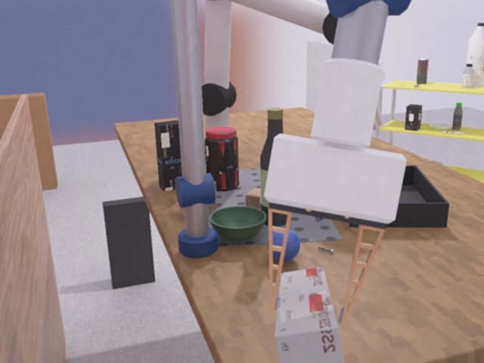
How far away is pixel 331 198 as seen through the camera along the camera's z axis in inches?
17.96

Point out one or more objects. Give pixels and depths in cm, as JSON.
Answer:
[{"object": "box", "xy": [306, 319], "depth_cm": 41.0}, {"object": "bowl", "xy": [237, 221], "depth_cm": 103.7}]

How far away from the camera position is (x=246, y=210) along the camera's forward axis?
1037 mm

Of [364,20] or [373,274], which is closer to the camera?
[364,20]

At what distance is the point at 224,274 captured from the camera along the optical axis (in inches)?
34.21

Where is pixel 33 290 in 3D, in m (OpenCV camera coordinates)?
(-0.532, 0.277, 1.333)

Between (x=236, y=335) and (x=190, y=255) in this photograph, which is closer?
(x=236, y=335)

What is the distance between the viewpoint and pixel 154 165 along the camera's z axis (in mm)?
1460

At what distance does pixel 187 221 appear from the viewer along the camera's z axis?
920 millimetres

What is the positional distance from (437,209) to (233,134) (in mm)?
475

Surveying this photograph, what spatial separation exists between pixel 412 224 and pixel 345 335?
1.305 ft

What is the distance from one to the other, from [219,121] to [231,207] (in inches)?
19.67

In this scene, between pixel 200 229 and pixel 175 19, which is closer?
pixel 175 19

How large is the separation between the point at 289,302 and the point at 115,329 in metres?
2.00

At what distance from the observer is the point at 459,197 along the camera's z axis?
1.18 metres

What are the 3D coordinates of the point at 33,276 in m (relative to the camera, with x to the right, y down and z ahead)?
(-0.547, 0.249, 1.370)

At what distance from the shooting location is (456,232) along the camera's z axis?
100.3cm

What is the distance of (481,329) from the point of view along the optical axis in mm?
709
